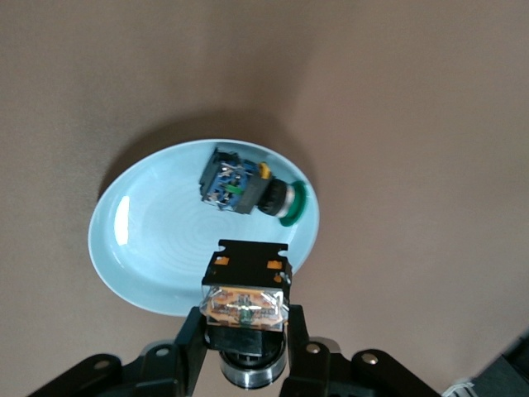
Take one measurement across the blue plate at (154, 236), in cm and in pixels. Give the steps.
True size ~ 17.5 cm
Opposite edges: (93, 264), (306, 179)
Size in pixels = sqrt((306 - 93)**2 + (264 - 179)**2) = 229 px
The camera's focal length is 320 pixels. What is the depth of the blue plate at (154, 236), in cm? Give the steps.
Depth = focal length * true size / size in pixels = 320 * 17.5 / 229 = 24.5 cm
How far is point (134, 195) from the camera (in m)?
0.24
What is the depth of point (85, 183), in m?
0.23
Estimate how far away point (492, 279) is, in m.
0.47
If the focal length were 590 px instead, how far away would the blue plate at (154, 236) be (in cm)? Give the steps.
Depth = focal length * true size / size in pixels = 590 * 17.5 / 229 = 45.1 cm
